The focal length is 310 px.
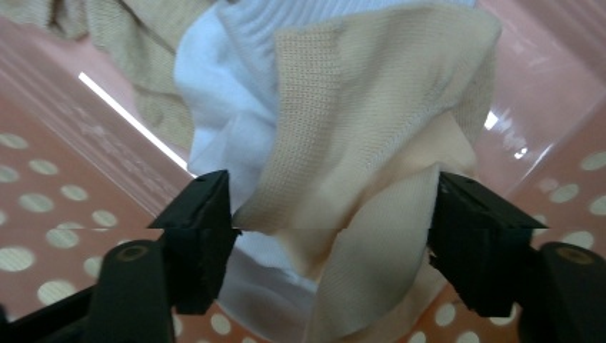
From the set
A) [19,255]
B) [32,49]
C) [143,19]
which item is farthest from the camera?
[32,49]

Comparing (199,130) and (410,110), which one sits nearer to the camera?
(410,110)

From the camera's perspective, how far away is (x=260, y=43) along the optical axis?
9.2 cm

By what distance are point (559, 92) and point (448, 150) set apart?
7.3 cm

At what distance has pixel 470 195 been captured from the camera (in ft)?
0.249

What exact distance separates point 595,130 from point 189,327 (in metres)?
0.158

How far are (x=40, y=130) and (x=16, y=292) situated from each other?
80mm

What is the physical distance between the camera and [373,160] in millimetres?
88

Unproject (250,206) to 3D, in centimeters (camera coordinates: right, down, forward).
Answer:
(-1.4, 1.0, 8.6)

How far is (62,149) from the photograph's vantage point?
0.130m

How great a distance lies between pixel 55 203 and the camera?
4.21 inches

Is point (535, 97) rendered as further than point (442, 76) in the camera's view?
Yes

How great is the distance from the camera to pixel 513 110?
127 millimetres

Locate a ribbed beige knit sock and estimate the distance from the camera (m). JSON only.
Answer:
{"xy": [372, 129], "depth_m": 0.097}

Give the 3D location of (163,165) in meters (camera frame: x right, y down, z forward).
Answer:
(-0.060, -0.003, 0.135)

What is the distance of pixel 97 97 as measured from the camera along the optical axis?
132 millimetres

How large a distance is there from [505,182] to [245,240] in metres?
0.111

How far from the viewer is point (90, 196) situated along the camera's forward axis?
121 millimetres
